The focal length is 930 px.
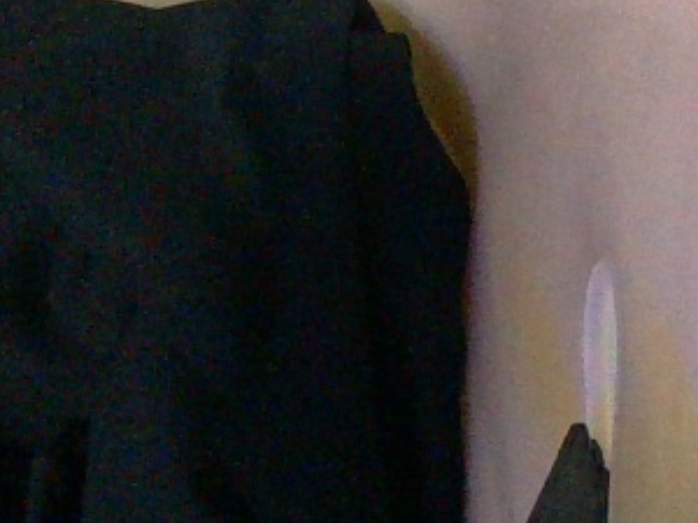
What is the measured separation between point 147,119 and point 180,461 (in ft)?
0.223

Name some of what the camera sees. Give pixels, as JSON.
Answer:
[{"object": "slot handle", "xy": [599, 347]}]

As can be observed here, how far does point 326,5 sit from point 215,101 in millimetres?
30

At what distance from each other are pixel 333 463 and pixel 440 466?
2.3 cm

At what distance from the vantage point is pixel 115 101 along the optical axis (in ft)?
0.648

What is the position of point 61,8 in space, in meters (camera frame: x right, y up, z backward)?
(-0.061, 0.055, -0.211)

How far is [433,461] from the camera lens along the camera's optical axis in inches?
7.40

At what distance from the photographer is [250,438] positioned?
0.594 ft

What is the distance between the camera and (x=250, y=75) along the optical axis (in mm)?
192

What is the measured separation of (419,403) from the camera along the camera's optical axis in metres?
0.188

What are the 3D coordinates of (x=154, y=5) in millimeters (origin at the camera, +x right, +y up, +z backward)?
(-45, 60, -225)

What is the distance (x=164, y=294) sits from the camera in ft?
0.603

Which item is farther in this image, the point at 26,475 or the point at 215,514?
the point at 26,475

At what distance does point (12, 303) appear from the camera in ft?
0.701

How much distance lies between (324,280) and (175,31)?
6.1 centimetres

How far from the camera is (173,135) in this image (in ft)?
0.632
